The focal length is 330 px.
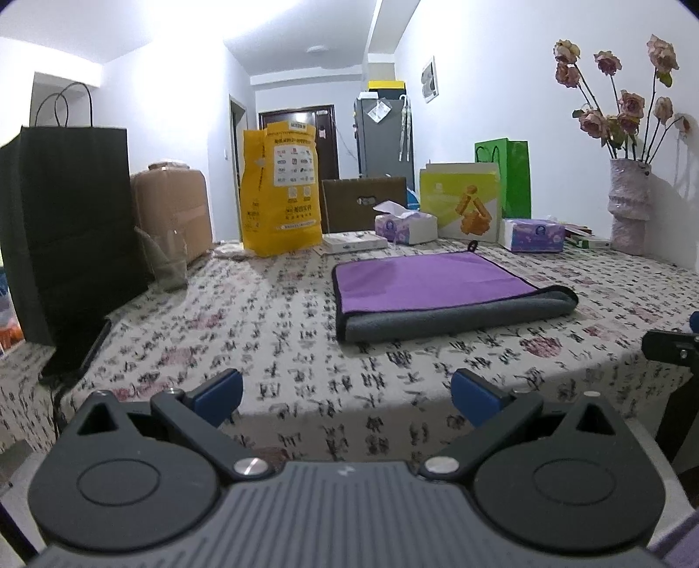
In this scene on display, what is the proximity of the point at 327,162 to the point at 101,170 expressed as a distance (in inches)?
187.70

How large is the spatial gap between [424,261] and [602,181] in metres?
0.756

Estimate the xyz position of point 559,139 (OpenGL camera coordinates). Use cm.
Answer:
(79.2, 56.9, -93.1)

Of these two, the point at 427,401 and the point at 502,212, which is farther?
the point at 502,212

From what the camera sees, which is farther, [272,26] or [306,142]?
[272,26]

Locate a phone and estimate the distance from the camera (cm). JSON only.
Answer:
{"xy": [74, 350], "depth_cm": 30.0}

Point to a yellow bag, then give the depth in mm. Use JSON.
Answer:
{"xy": [282, 188], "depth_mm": 690}

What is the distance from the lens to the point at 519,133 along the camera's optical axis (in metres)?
1.208

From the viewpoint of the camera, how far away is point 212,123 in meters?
2.726

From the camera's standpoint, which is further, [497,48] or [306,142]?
[497,48]

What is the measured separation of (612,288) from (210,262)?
2.719 ft

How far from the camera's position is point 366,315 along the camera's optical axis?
0.330 m

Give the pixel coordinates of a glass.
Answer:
[168, 258]

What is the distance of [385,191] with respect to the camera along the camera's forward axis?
1.476 metres

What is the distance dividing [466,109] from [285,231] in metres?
1.655

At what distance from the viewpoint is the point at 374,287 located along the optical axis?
18.25 inches

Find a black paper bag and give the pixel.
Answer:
[66, 236]

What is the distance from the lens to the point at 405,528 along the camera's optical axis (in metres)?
0.042

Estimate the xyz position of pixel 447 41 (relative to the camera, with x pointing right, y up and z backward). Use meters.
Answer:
(0.688, 1.720, -1.680)

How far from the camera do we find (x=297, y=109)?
448.4cm

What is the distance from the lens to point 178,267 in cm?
55.3
